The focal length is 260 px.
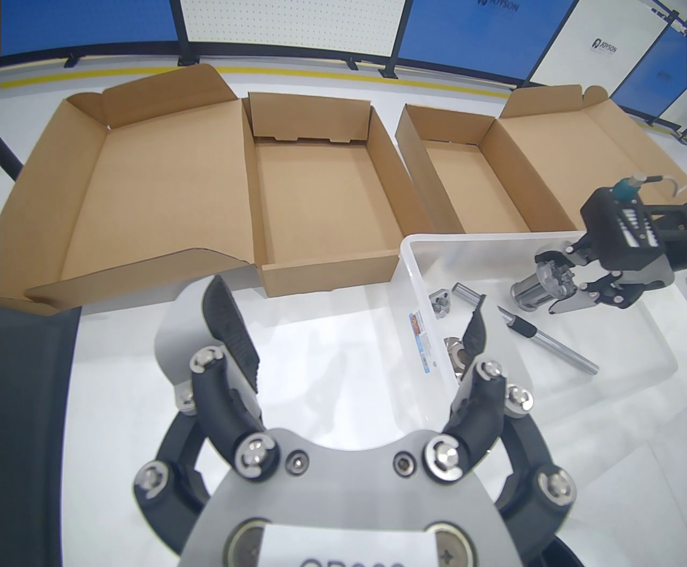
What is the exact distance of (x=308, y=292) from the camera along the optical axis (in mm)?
320

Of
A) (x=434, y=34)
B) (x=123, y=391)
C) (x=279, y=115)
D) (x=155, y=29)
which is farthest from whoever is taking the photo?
(x=434, y=34)

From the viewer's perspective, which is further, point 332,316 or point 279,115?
point 279,115

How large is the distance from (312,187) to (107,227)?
270 mm

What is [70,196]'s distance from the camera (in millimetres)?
293

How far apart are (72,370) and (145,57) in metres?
1.893

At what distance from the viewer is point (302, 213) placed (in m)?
0.373

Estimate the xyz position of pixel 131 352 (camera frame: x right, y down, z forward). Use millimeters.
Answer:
(-219, 71, 261)

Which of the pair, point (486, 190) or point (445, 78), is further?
point (445, 78)

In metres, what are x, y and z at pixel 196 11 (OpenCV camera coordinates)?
(-0.759, -1.466, 1.234)

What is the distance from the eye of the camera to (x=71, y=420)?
224 millimetres

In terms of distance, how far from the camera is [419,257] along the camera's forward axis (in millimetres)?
295

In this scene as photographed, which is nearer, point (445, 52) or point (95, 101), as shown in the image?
point (95, 101)

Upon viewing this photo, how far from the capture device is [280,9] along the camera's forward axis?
132.2 cm

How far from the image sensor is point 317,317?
0.307 meters

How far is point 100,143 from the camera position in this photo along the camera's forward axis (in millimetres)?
337

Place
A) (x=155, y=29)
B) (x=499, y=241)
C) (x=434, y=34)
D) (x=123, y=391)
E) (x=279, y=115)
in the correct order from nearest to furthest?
(x=123, y=391) < (x=499, y=241) < (x=279, y=115) < (x=155, y=29) < (x=434, y=34)

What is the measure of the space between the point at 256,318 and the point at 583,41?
10.795ft

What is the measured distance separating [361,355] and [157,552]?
250 millimetres

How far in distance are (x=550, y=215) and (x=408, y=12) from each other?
1.901 m

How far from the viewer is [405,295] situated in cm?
26.9

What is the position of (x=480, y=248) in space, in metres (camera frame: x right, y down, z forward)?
(0.170, -0.045, 0.303)

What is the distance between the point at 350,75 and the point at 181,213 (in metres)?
1.838
